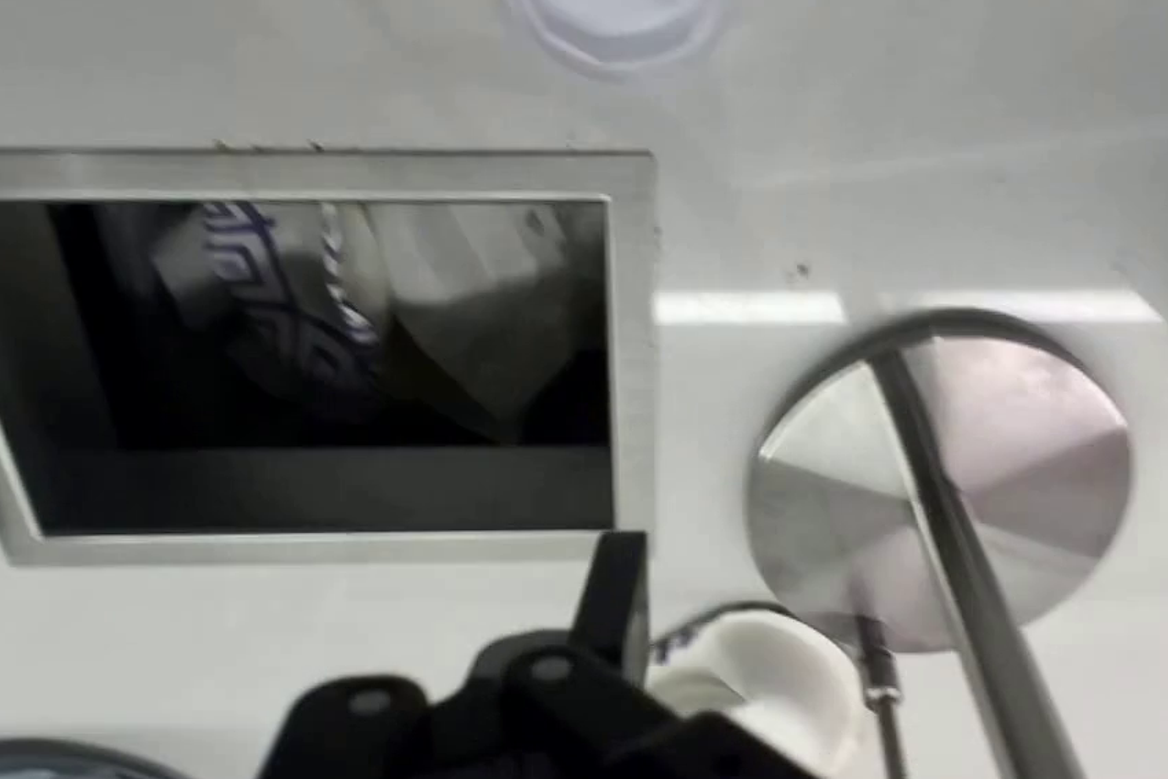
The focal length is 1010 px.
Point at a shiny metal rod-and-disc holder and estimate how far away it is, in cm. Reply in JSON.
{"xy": [936, 503], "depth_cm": 42.9}
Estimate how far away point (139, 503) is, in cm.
46.2
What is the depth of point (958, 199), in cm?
38.4
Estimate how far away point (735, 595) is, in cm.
47.9
